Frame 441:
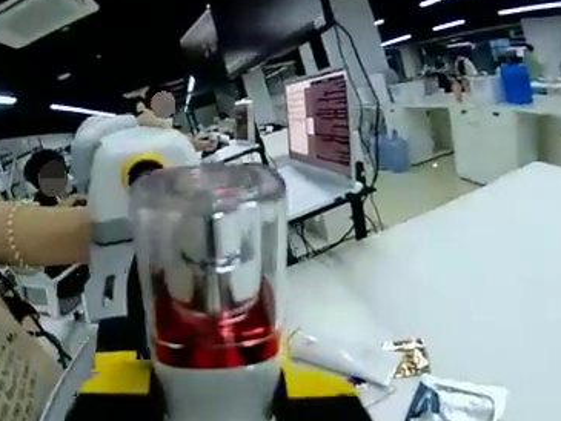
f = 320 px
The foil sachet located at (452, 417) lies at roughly 0.260 m from the camera.
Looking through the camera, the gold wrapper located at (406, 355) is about 0.372 m away.
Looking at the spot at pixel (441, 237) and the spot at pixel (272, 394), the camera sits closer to the spot at pixel (272, 394).
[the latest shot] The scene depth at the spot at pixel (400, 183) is 3.216 m.
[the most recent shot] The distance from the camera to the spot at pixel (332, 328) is 0.470 m.
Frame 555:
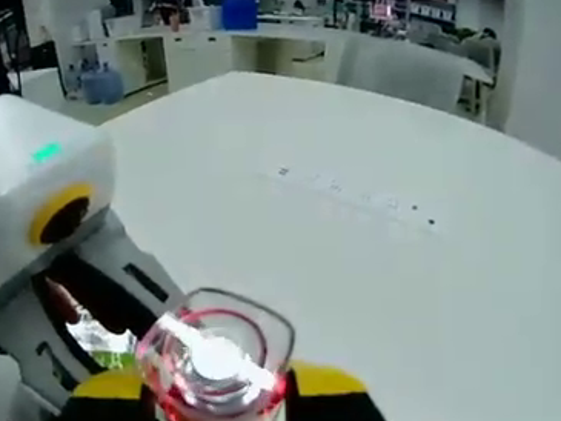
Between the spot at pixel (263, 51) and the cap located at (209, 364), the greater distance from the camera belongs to the spot at pixel (263, 51).
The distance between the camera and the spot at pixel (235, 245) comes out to 0.351 m.
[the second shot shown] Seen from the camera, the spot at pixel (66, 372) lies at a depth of 0.102 m.
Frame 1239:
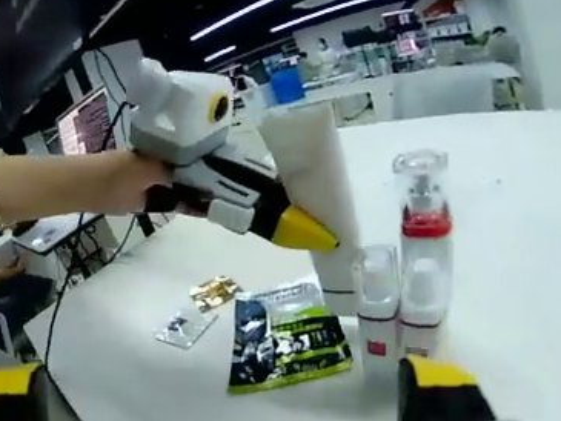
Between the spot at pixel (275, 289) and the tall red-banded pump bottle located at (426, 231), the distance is 0.241 m.
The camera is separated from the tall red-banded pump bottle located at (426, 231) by 0.198 m.
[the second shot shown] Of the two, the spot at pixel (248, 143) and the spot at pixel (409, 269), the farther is the spot at pixel (248, 143).
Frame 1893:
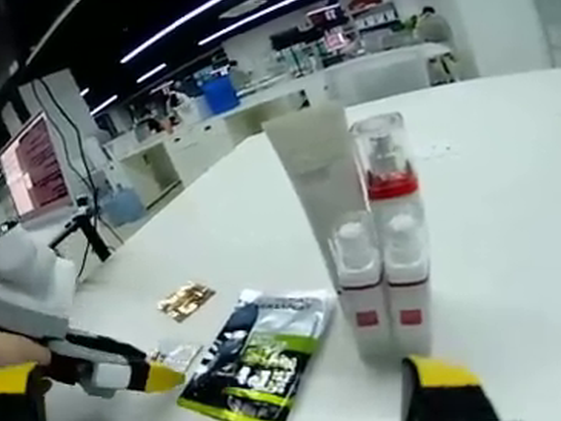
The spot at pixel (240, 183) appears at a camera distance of 0.776 m.
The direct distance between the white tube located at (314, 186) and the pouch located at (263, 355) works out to 0.157 m.
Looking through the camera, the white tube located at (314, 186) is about 0.234 m away.
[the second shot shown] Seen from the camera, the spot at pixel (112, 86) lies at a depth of 2.987 m.
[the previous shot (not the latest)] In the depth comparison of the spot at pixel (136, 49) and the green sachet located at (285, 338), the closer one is the green sachet located at (285, 338).
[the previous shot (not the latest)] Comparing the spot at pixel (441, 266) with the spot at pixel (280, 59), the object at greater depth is the spot at pixel (280, 59).
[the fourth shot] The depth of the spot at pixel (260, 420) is 0.212 m.
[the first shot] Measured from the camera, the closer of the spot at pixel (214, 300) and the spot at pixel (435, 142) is the spot at pixel (214, 300).
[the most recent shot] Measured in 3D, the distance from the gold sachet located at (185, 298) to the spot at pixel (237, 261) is 0.091 m.
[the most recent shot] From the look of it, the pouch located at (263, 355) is 0.271 m from the camera.
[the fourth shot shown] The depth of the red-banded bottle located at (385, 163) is 0.208 m.
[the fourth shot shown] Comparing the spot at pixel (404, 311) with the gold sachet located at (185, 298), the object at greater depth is the gold sachet located at (185, 298).
